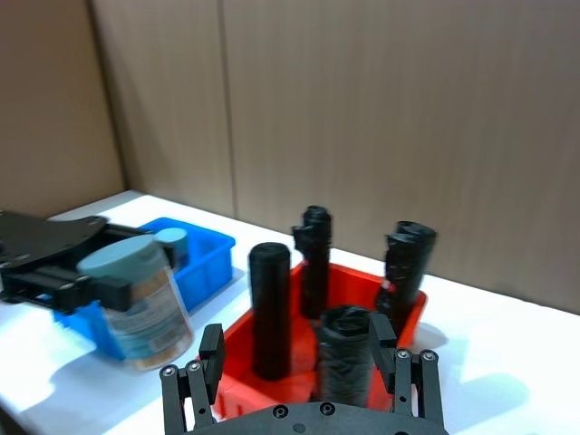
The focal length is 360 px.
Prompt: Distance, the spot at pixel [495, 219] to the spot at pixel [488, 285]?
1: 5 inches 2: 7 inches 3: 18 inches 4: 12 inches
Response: 1

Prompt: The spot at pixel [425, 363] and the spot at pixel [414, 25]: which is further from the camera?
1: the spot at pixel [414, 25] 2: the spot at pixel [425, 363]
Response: 1

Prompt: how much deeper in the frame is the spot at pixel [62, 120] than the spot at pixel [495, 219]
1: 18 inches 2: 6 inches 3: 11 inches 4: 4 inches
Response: 3

